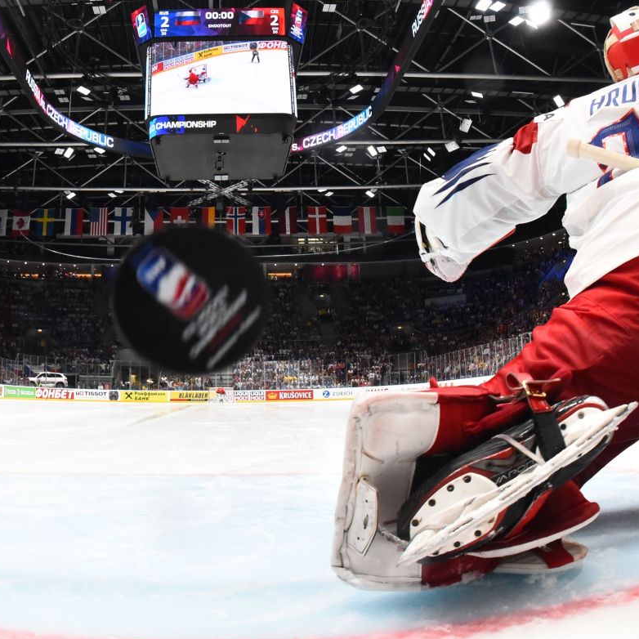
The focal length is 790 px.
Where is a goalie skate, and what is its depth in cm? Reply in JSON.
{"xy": [506, 477], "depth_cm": 90.0}
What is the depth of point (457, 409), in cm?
94.1
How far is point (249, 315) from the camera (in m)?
1.046
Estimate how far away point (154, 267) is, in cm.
102.0
